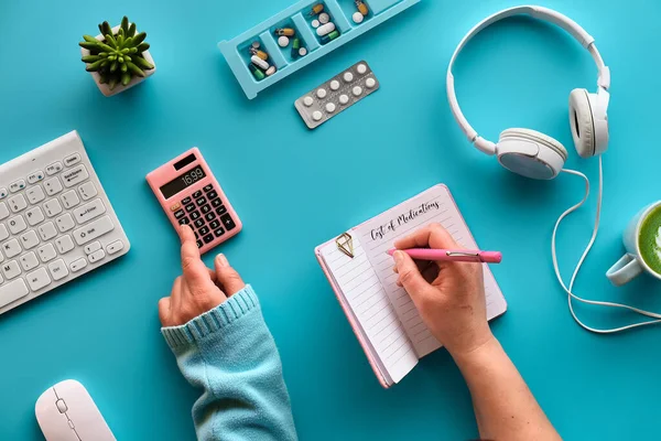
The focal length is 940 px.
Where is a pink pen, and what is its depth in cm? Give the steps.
Position in the image: (452, 255)
Opposite edges: (388, 251), (501, 258)
Span in the image = √((501 - 388)² + (258 - 251)²) = 113 px
Real span ≈ 11.9 cm
Distance from the camera = focal length · real span / span in the image = 940 · 11.9 / 113 = 99.0 cm
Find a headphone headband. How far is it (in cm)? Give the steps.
Position in the image: (504, 15)
Opposite edges: (450, 106), (577, 23)
Span in the image = √((577 - 450)² + (106 - 23)²) = 152 px
Real span ≈ 17.6 cm
Distance from the camera = focal length · real span / span in the image = 940 · 17.6 / 152 = 108.8 cm
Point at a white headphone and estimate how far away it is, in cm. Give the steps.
Position in the image: (535, 142)
Opposite edges: (535, 8), (546, 178)
Span in the image = √((546 - 535)² + (178 - 8)²) = 170 px
Real span ≈ 19.2 cm
Distance from the camera = focal length · real span / span in the image = 940 · 19.2 / 170 = 106.2 cm
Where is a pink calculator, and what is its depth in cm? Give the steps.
Position in the image: (195, 200)
Opposite edges: (166, 163), (226, 239)
Span in the image = √((226 - 166)² + (239 - 163)²) = 97 px
Real span ≈ 11.3 cm
Distance from the camera = focal length · real span / span in the image = 940 · 11.3 / 97 = 109.5 cm
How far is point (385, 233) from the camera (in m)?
1.098
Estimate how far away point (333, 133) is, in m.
1.126
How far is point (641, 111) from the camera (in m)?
1.129
